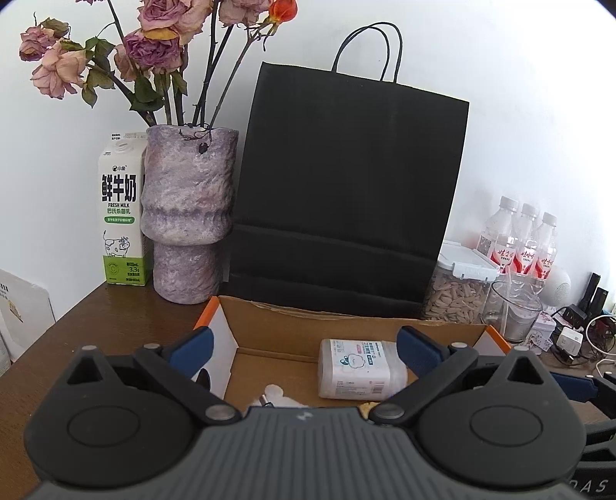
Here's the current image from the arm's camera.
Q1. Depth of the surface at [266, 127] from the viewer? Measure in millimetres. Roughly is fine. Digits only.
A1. 297

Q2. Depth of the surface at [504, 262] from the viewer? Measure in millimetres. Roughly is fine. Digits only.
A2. 385

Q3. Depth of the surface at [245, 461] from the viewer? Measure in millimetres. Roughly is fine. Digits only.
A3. 43

